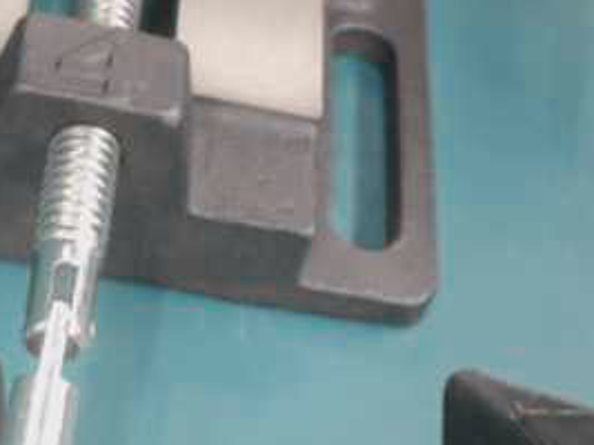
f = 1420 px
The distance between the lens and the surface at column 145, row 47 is twenty-seven centimetres.
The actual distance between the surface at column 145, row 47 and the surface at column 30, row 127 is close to three centimetres.
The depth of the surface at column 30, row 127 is twenty-six centimetres.
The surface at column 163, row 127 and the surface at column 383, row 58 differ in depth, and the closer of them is the surface at column 163, row 127.
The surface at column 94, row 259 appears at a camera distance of twenty-five centimetres.
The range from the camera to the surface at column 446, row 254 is thirty-three centimetres.
